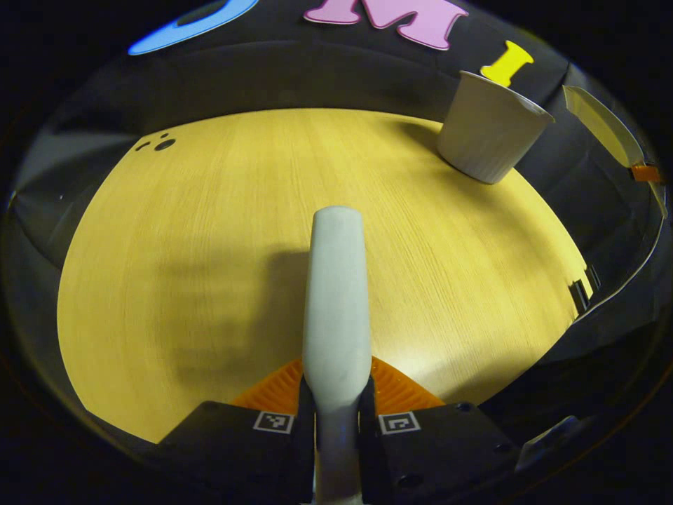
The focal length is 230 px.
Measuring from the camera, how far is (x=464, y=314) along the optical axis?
0.20 meters

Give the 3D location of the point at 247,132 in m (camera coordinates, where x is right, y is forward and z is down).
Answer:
(-0.171, 0.351, -0.265)

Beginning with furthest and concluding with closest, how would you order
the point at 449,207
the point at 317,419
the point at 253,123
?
1. the point at 253,123
2. the point at 449,207
3. the point at 317,419

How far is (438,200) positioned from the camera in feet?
0.97

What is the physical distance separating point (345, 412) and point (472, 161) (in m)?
0.45

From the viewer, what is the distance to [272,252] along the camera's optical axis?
220 mm

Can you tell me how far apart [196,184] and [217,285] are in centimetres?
18.2

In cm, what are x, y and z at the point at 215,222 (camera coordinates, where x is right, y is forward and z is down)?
(-13.9, 23.0, -4.0)

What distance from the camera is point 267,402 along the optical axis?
77 millimetres

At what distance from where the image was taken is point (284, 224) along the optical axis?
241 mm

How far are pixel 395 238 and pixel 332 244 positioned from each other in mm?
132

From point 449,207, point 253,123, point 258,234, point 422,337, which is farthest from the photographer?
point 253,123

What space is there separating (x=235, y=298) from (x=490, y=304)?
276mm

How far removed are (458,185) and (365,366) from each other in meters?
0.36

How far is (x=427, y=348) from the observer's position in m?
0.18

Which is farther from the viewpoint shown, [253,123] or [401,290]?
[253,123]

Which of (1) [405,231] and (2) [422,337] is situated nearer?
(2) [422,337]

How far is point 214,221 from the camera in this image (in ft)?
0.76

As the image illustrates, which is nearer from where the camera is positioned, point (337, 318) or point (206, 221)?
point (337, 318)

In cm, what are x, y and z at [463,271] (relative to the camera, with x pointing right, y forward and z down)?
(14.9, 23.3, 2.5)

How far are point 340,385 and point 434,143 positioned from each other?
1.727 ft

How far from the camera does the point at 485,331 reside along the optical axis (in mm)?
192

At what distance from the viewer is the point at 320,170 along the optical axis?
0.30 metres
